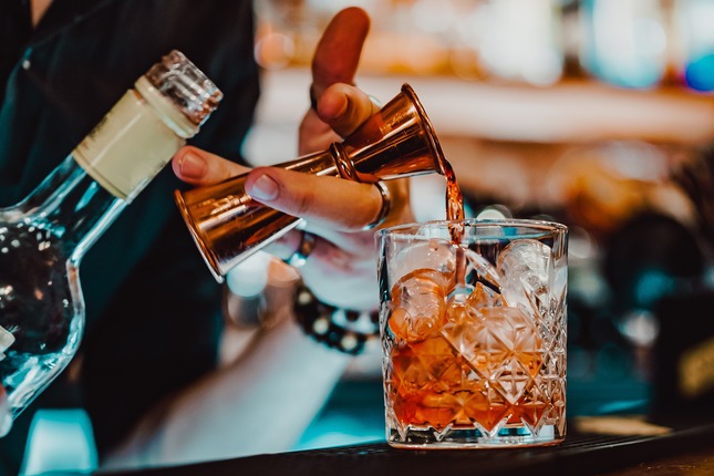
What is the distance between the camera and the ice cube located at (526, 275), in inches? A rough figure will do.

22 inches

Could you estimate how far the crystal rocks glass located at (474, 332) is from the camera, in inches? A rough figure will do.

22 inches

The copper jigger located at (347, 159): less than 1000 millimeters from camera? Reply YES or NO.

YES

